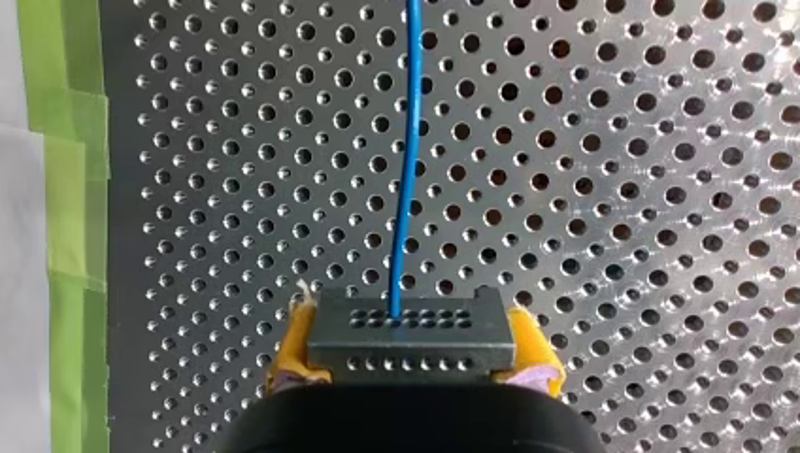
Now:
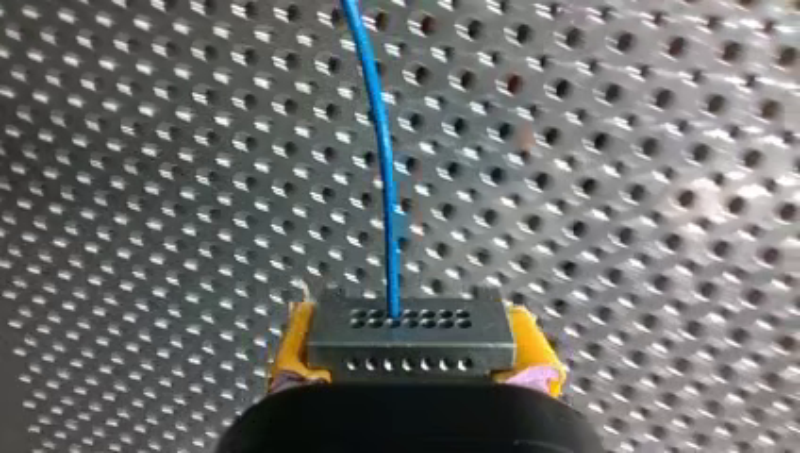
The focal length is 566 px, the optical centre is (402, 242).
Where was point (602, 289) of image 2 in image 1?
[750, 423]
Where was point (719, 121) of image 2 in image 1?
out of view
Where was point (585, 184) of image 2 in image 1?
[736, 327]
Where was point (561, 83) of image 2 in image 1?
[715, 240]
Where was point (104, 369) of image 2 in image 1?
out of view
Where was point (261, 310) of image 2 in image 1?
hidden
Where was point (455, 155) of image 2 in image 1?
[612, 299]
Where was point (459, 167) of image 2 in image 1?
[614, 308]
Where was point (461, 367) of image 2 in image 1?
moved
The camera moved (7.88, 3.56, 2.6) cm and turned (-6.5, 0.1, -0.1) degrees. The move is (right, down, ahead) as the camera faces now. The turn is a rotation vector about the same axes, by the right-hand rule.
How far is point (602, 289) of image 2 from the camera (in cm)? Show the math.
Same point in image 1: (750, 423)
Lens distortion: small
Without the rotation = (750, 423) rotated by (6.5, -0.1, 0.1) degrees = (738, 355)
Shift in x = 738 - 602 = 136 px
Pixels from centre = 738 - 402 = 336 px
Depth = (focal length * move right - pixels from centre * move ahead) / shift = (566 * 7.88 - 336 * 2.6) / 136 = (4460.08 - 873.6) / 136 = 3586.48 / 136 = 26.4 cm
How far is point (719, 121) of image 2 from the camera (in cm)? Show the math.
Same point in image 1: out of view, so can't triangulate
Depth by eye ~ 23.0 cm
